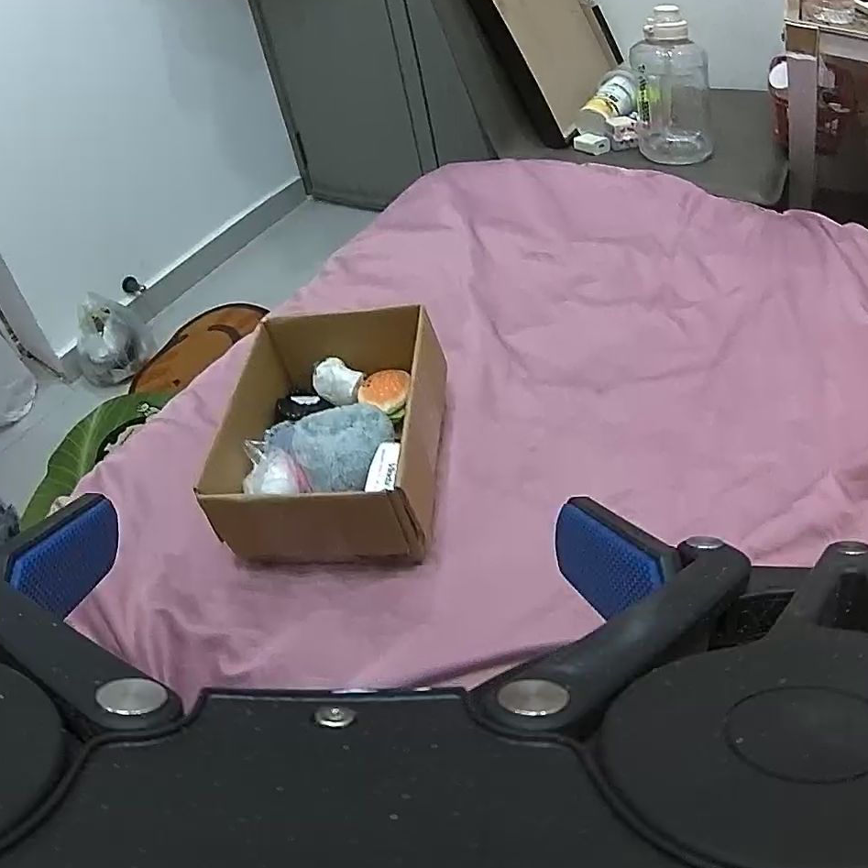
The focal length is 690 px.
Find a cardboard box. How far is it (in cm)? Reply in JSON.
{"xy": [316, 526], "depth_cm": 47.2}
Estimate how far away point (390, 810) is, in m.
0.044
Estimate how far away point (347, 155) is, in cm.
188.7
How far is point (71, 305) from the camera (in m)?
1.592
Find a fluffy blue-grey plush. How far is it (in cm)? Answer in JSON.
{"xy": [332, 444], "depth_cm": 51.2}
